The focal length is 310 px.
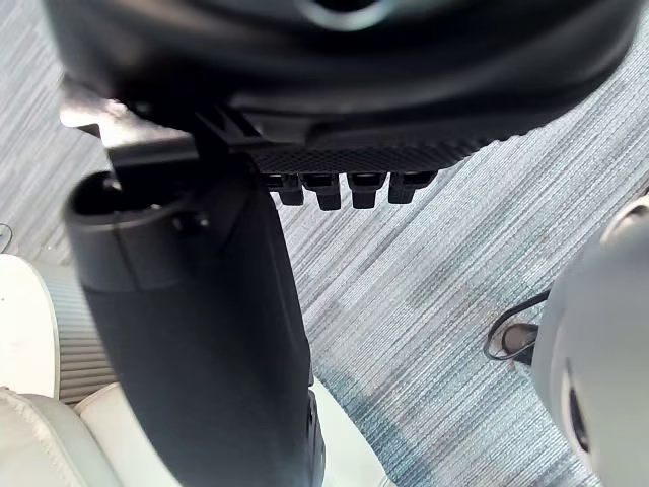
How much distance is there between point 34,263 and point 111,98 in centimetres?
84.9

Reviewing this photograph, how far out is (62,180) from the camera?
3.820ft

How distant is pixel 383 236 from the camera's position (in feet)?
2.114

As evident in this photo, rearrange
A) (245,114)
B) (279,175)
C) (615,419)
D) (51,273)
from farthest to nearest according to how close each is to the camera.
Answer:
1. (51,273)
2. (615,419)
3. (279,175)
4. (245,114)

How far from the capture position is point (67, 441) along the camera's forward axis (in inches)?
8.95

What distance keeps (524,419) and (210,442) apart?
59.4 cm

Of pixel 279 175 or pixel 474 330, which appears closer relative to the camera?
pixel 279 175

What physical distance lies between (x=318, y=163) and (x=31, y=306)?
0.769 meters

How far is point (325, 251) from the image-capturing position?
27.08 inches

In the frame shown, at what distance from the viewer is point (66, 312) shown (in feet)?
1.976

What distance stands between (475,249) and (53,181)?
1.521 metres

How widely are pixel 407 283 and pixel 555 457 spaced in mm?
349

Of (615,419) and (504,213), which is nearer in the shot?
(615,419)

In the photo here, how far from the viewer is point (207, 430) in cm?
5.9

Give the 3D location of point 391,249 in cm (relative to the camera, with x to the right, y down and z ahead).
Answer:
(12.6, 0.1, 63.1)

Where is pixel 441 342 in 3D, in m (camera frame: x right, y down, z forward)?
(0.201, 0.170, 0.554)

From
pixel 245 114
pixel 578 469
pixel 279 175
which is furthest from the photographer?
pixel 578 469

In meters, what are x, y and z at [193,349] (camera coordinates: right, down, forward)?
(-0.024, 0.017, 0.052)

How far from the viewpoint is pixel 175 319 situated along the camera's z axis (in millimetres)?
50

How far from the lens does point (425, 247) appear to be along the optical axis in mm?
606

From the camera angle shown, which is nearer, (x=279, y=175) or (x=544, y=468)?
(x=279, y=175)

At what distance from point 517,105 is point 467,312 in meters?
0.559

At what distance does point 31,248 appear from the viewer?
1136mm
